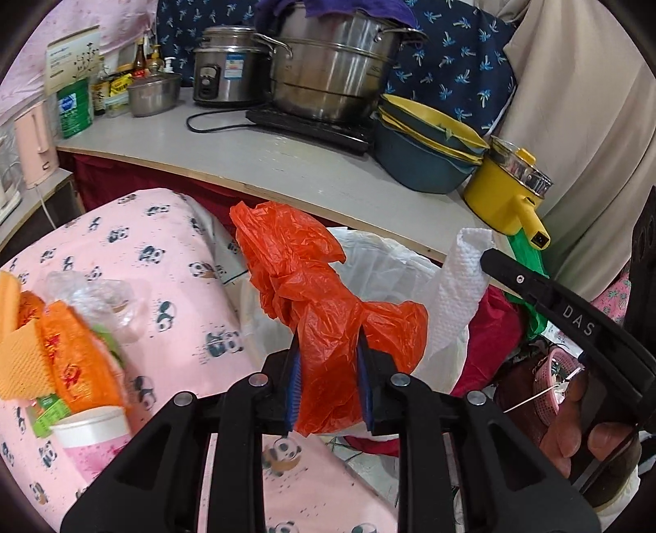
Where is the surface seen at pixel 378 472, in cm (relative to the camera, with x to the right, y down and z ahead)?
(18.4, 77.1, 69.3)

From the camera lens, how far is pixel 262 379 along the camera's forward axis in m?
0.076

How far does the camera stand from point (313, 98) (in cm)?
43.1

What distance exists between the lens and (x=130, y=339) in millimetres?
185

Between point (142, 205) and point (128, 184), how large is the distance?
28.0 centimetres

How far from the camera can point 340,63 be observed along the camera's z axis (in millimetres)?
365

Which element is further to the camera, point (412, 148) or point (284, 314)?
point (412, 148)

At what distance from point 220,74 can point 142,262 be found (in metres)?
0.559

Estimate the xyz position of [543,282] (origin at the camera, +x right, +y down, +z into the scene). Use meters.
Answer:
(0.112, 0.009, 0.096)

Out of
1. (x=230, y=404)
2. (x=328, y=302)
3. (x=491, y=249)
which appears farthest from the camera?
(x=491, y=249)

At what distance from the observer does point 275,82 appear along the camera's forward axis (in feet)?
1.415

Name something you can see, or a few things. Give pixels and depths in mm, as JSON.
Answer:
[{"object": "crumpled orange plastic bag", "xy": [324, 295], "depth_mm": 111}]

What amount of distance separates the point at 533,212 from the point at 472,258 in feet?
1.012

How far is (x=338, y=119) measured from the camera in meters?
0.475

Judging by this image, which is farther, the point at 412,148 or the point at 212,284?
the point at 412,148

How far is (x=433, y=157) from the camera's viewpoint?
0.367 meters

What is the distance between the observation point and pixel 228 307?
0.237 meters
